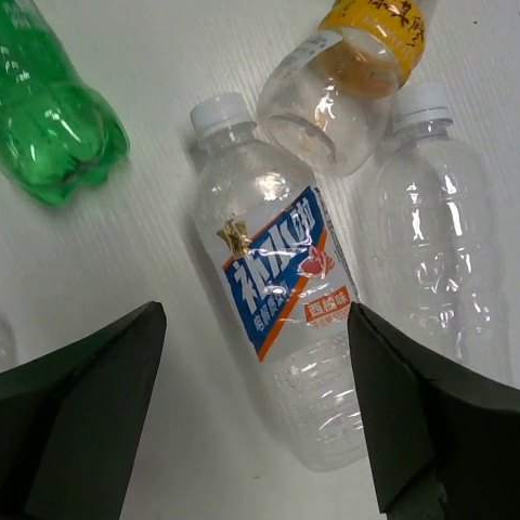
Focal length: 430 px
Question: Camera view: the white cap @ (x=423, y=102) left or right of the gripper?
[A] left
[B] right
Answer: B

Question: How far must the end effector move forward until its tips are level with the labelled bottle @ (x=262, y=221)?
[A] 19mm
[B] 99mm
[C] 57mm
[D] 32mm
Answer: C

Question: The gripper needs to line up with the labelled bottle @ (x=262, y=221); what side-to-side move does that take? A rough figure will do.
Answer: 1mm right

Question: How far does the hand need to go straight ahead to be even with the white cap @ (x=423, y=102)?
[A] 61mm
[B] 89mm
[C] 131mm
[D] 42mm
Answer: C

